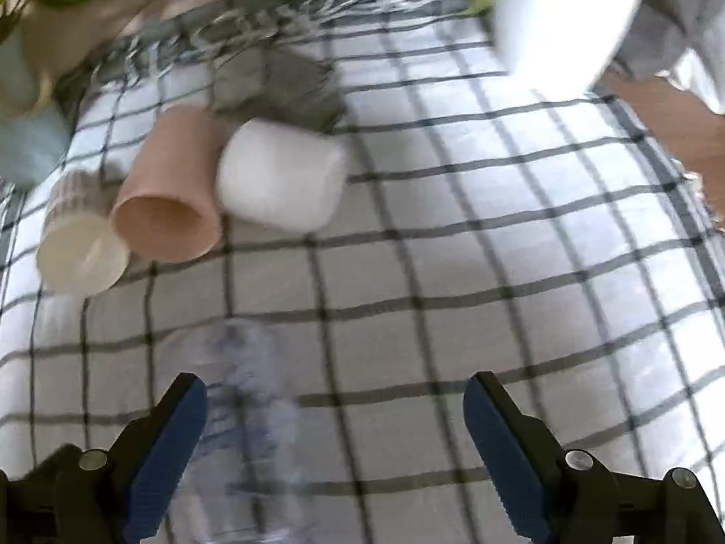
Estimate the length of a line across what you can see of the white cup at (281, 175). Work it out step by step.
Actual span ≈ 6.5 cm
Endpoints: (268, 225), (294, 127)
Apparent span = sqrt((294 - 268)^2 + (225 - 127)^2) = 101 px
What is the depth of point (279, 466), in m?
0.212
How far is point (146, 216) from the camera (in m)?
0.270
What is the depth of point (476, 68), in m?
0.345
